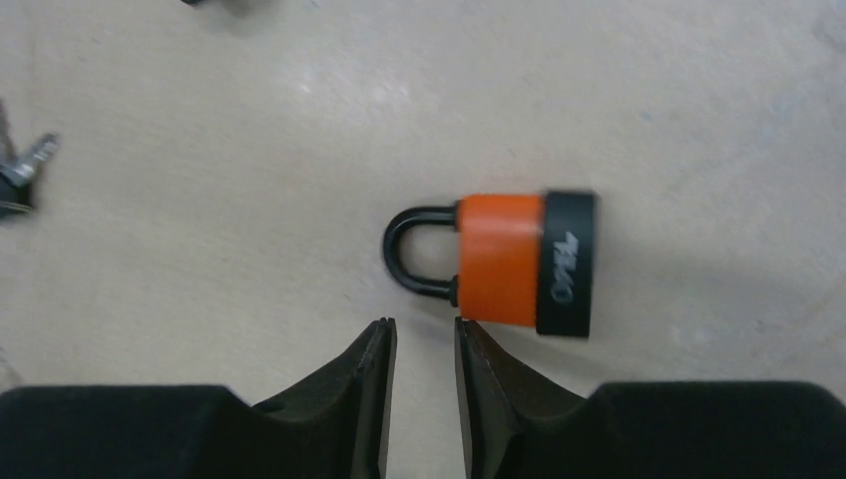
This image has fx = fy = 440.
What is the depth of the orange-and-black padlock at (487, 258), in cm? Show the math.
Physical size ≈ 4.0 cm
Edge pixels: (484, 320), (491, 194)
Size in the image = √((491 - 484)² + (320 - 194)²) = 126 px
Depth = focal length × physical size / size in the image = 440 × 4.0 / 126 = 14.0 cm
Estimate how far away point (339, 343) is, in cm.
18.2
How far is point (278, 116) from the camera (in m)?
0.163
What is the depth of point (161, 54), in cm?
16.9
